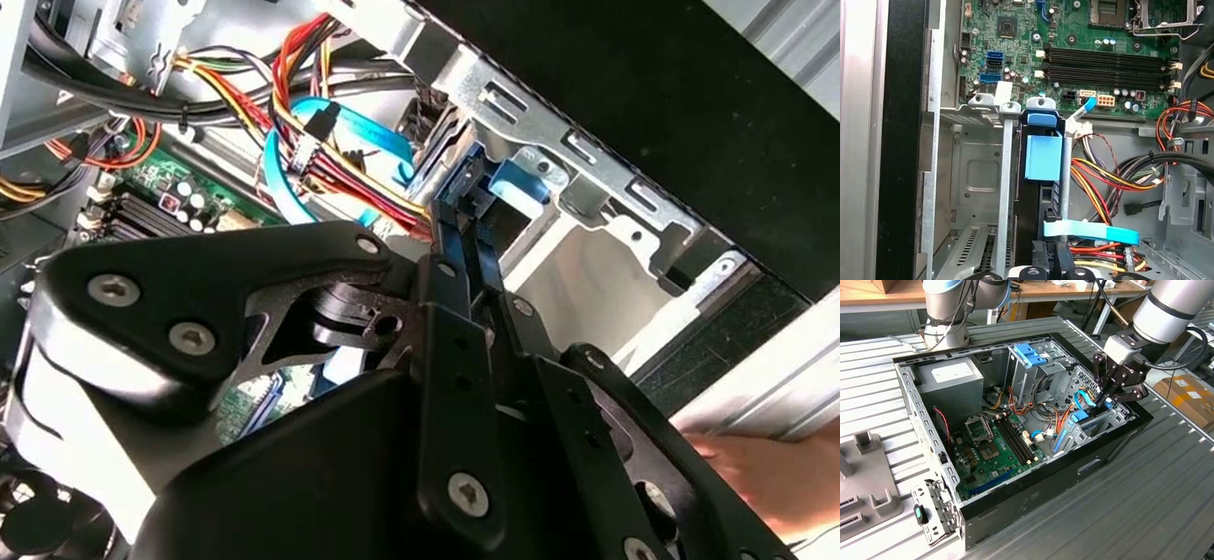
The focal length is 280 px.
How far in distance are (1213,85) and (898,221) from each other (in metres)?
0.357

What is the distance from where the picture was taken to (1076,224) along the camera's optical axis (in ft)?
0.504

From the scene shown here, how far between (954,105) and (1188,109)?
0.795 ft

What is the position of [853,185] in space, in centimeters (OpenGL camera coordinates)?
(-19.7, -5.2, -31.2)

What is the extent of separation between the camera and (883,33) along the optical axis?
0.312m

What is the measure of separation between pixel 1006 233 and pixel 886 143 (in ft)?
0.272

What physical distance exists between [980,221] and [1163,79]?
259mm

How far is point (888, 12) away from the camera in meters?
0.142

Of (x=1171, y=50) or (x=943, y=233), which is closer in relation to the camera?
(x=943, y=233)

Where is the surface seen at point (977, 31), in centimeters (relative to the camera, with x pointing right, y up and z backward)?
(-5.3, 11.6, -29.6)

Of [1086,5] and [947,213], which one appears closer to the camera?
[947,213]

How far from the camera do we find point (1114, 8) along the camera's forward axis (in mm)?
306

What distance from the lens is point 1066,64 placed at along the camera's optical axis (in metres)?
0.300

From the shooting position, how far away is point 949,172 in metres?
0.294

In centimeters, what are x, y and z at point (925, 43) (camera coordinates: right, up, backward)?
(-5.2, 5.0, -14.4)

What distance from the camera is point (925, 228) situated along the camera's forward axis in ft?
0.483

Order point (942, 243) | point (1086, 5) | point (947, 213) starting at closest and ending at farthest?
point (942, 243) < point (947, 213) < point (1086, 5)

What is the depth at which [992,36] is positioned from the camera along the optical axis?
0.983 feet

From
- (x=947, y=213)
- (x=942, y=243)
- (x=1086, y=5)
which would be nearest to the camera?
(x=942, y=243)

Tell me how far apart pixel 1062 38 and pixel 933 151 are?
0.704 feet

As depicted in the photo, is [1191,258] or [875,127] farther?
[875,127]

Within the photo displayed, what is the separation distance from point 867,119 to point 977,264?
214 mm

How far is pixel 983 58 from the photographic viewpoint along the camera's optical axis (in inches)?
11.74
